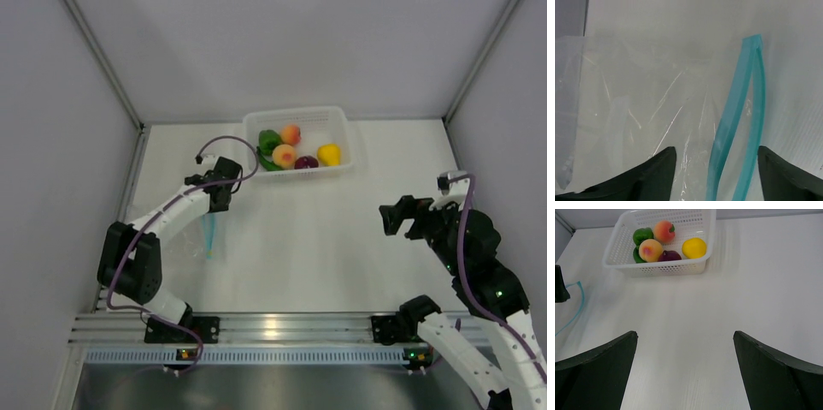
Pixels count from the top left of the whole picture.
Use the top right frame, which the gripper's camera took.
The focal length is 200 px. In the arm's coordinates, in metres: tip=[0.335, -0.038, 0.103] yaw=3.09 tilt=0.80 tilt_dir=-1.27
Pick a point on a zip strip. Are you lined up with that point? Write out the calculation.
Zip strip: pixel (740, 93)
Spot straight below the gripper: (742, 133)
Error right in the image ≈ -0.002 m
Error up in the image ≈ 0.042 m
Image right, in the arm's axes = (cos(yaw), sin(yaw)) = (cos(3.09), sin(3.09)) = (-0.999, 0.052)
Image up, in the arm's axes = (-sin(yaw), cos(yaw)) = (-0.052, -0.999)
Move = error right × image right + error up × image up = -0.002 × (-0.999, 0.052) + 0.042 × (-0.052, -0.999) = (0.000, -0.042) m
New position = tip + move = (0.335, -0.038) + (0.000, -0.042) = (0.335, -0.080) m
Distance to move = √(0.000² + (-0.042)²) = 0.042 m
Lined up (within 0.02 m)? 0.042 ≥ 0.02, so no
